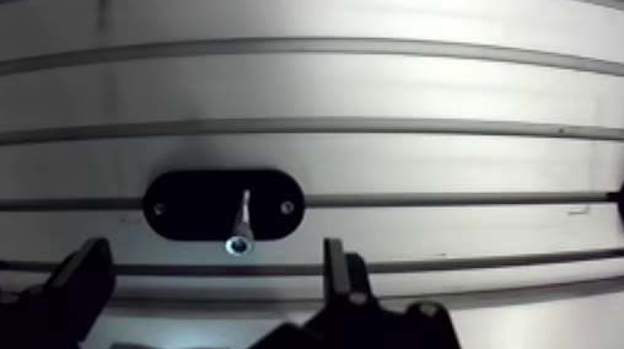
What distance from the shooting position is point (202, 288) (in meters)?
0.319

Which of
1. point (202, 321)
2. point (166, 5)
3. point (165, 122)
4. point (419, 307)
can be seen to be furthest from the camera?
point (202, 321)

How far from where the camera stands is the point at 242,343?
1.048 ft

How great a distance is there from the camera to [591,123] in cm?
30.0

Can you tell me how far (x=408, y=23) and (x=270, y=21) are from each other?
8.4 centimetres

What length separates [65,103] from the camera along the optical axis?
27.7cm

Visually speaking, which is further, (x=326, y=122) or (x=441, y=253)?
(x=441, y=253)

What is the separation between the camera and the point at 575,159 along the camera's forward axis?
1.010ft

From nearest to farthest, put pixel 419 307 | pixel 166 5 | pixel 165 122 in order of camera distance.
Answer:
1. pixel 419 307
2. pixel 166 5
3. pixel 165 122

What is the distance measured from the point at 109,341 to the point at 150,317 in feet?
0.147

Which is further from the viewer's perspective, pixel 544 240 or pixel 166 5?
pixel 544 240

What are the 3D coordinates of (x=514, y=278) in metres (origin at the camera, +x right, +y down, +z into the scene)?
(0.157, 0.078, 0.334)

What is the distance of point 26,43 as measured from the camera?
0.863 feet

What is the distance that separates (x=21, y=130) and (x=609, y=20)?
1.390ft

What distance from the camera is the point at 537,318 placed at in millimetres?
332

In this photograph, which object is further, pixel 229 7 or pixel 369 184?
pixel 369 184

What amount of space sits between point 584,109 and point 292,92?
0.208 m

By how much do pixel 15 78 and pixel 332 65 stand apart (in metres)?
0.213

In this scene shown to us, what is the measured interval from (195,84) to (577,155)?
271 millimetres

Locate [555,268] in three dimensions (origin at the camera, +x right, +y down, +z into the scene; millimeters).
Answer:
(195, 72, 334)

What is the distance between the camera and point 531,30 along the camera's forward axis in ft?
0.919

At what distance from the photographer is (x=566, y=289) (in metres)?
0.335

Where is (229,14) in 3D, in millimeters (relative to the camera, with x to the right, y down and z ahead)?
(-49, -97, 269)
